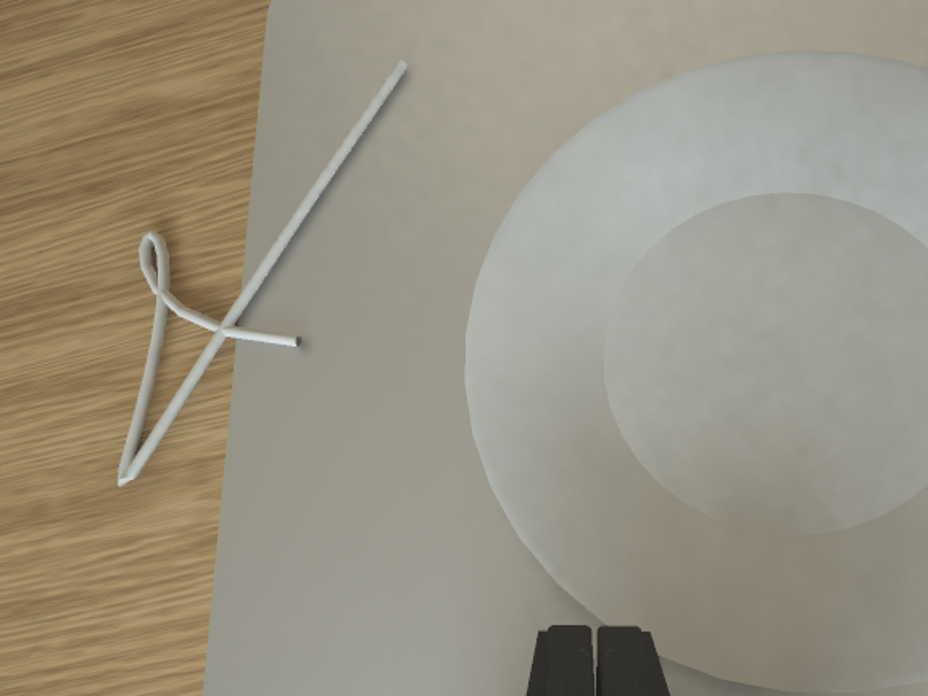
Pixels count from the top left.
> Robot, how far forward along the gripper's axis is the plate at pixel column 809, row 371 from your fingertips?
about 12.5 cm
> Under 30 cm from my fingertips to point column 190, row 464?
yes
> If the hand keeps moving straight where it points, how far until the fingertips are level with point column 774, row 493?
about 10.5 cm
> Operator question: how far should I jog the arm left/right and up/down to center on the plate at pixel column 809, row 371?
7.3 cm to the right; 1.7 cm up
